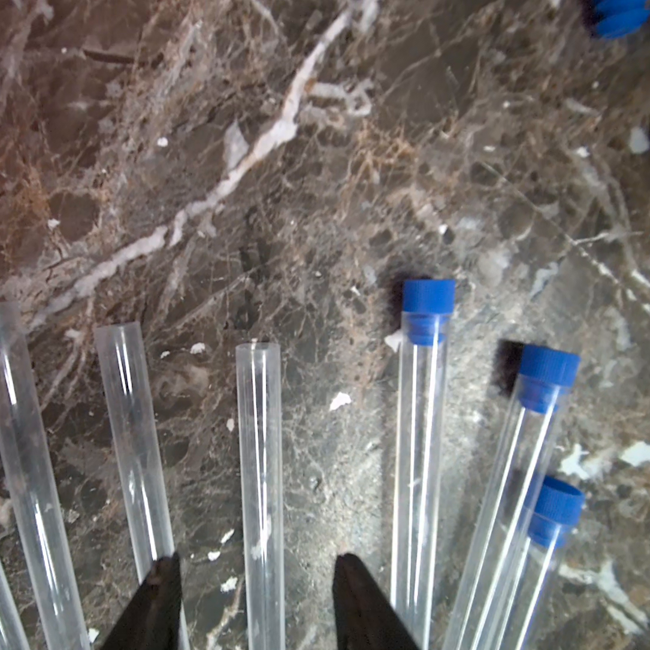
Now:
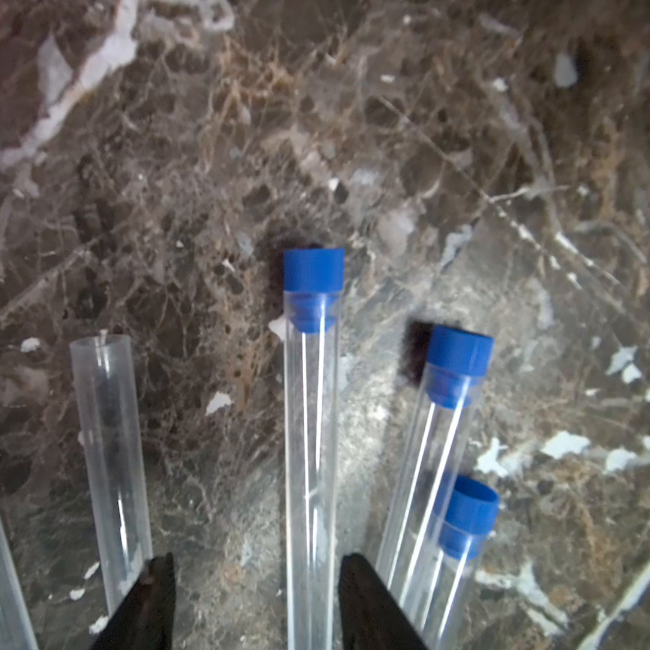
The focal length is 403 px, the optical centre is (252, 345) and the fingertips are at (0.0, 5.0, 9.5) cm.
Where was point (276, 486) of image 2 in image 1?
[383, 475]
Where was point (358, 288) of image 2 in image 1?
[460, 311]
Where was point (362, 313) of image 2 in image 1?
[462, 332]
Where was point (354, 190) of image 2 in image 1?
[459, 234]
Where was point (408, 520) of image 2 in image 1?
[497, 513]
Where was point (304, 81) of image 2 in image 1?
[423, 151]
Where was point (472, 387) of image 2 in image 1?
[561, 396]
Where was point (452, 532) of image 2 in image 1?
[542, 521]
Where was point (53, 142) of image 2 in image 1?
[230, 197]
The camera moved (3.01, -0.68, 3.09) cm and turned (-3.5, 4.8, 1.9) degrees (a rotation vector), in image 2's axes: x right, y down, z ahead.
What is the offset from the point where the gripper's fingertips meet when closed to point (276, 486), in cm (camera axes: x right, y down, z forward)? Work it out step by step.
In image 1: (383, 475)
Lens distortion: small
Corrected for the turn = (383, 475) rotated by (3.5, -4.8, -1.9) degrees = (348, 442)
Disparity in x = 348 - 276 = 72 px
Pixels from centre = 348 - 252 = 96 px
Depth = (focal length * move right - pixels from centre * move ahead) / disparity = (403 * 3.01 - 96 * 3.09) / 72 = (1213.03 - 296.64) / 72 = 916.39 / 72 = 12.7 cm
Right of the camera ≈ 0.8 cm
Down from the camera ≈ 4.2 cm
Offset = (right, down, depth) - fingertips = (0.8, 4.2, 12.7) - (0.0, 5.0, 9.5) = (0.8, -0.8, 3.2) cm
Is that point where the fingertips would close? no
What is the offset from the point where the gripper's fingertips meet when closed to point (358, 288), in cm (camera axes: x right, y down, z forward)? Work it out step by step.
In image 1: (460, 311)
Lens distortion: small
Corrected for the turn = (460, 311) rotated by (3.5, -4.8, -1.9) degrees = (419, 282)
Disparity in x = 419 - 358 = 61 px
Pixels from centre = 419 - 252 = 167 px
Depth = (focal length * move right - pixels from centre * move ahead) / disparity = (403 * 3.01 - 167 * 3.09) / 61 = (1213.03 - 516.03) / 61 = 697 / 61 = 11.4 cm
Right of the camera = (x - centre x) * depth / focal length = (358 - 252) * 11.4 / 403 = 3.0 cm
Down from the camera = (y - centre y) * depth / focal length = (288 - 345) * 11.4 / 403 = -1.6 cm
Offset = (right, down, depth) - fingertips = (3.0, -1.6, 11.4) - (0.0, 5.0, 9.5) = (3.0, -6.6, 1.9) cm
Is that point where the fingertips would close? no
